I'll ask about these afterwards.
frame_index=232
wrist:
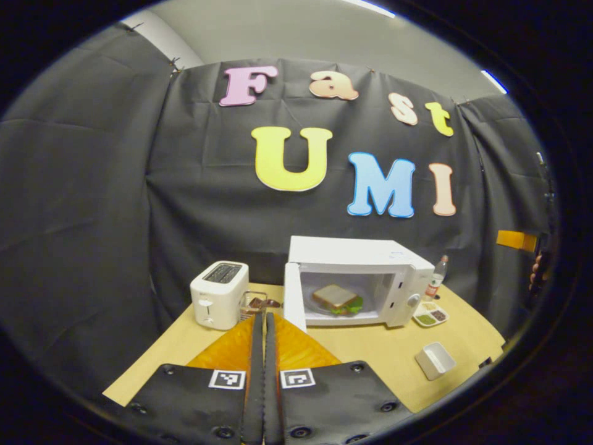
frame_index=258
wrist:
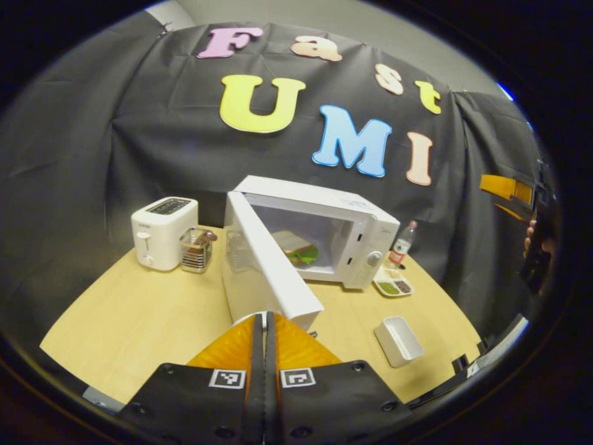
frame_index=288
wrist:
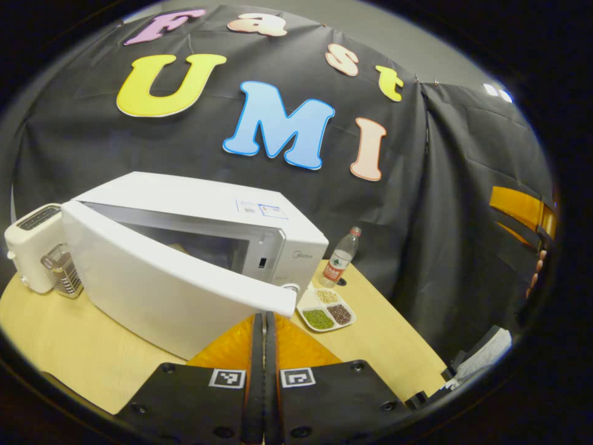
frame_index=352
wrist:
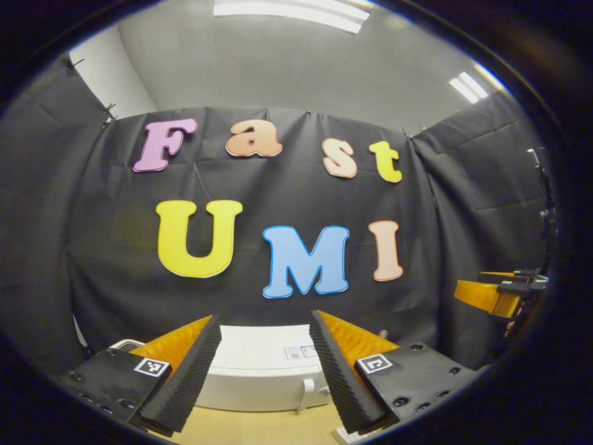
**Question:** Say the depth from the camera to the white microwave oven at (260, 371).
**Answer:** 318 millimeters

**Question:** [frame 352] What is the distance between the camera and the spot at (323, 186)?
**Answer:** 868 millimeters

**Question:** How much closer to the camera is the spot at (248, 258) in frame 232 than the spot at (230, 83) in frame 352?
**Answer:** 844 millimeters

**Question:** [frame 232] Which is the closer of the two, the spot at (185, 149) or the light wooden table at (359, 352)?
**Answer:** the light wooden table at (359, 352)

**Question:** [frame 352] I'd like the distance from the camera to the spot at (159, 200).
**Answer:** 662 millimeters

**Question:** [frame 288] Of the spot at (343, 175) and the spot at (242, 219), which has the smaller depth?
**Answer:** the spot at (242, 219)

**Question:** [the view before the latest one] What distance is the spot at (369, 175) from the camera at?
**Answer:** 789 millimeters

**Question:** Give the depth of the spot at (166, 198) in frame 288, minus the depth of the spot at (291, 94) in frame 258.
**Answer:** -390 millimeters

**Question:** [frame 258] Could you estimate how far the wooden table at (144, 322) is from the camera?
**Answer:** 270 millimeters

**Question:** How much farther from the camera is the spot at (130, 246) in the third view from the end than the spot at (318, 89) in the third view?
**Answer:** 109 millimeters

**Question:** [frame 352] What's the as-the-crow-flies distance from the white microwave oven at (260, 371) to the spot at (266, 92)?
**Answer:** 2608 millimeters

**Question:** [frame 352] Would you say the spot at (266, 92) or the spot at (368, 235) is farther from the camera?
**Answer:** the spot at (266, 92)

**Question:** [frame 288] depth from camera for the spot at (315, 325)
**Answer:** 434 millimeters

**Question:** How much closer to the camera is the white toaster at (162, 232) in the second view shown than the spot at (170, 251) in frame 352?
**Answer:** 215 millimeters

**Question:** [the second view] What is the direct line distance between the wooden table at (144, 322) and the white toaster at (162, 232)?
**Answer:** 254 millimeters

